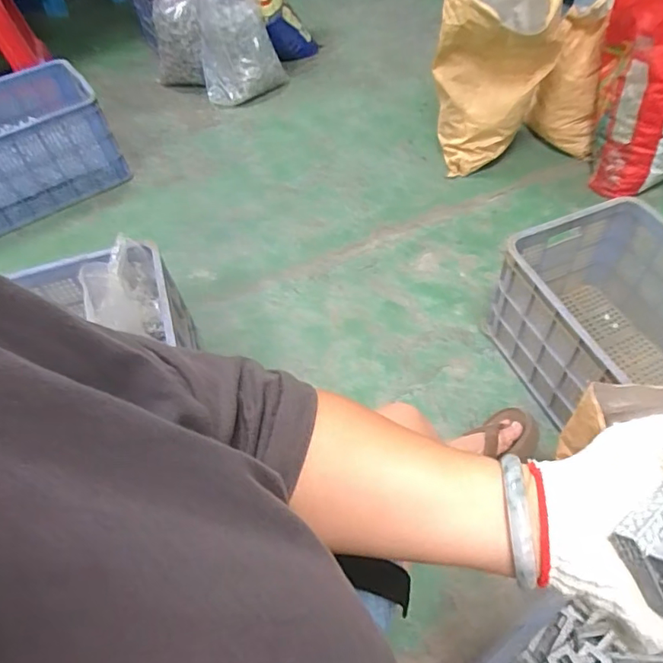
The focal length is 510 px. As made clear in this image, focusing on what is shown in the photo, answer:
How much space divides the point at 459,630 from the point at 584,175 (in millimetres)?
1298

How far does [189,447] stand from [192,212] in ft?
5.014

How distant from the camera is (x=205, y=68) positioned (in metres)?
1.907

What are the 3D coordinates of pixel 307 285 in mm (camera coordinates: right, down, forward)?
(-62, -126, 1398)

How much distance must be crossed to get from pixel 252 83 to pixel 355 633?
2.034m

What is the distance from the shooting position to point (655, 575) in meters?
0.228

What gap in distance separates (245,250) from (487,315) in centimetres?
72.5

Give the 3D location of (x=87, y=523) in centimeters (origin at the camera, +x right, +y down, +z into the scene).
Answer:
(-6.9, 5.5, 15.7)

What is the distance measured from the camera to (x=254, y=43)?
1.872m

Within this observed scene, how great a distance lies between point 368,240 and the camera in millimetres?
1459

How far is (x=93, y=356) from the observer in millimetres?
197

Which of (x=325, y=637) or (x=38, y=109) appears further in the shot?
(x=38, y=109)

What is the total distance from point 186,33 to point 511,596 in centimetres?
201.9

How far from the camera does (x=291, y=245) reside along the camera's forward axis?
151.6cm

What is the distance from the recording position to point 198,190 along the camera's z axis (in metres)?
1.710

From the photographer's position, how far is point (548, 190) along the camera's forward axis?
151.2cm

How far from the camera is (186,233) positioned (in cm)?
157.6

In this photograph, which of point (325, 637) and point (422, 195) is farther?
point (422, 195)

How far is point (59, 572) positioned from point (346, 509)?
160 mm

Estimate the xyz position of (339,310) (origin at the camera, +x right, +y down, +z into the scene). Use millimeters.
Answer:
(22, -57, 1335)

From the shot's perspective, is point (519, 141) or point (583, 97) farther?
point (519, 141)

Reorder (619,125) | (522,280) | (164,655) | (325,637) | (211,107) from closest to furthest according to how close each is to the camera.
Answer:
(164,655) < (325,637) < (522,280) < (619,125) < (211,107)

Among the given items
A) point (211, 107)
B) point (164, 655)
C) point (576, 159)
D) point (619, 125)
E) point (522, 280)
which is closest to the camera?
point (164, 655)
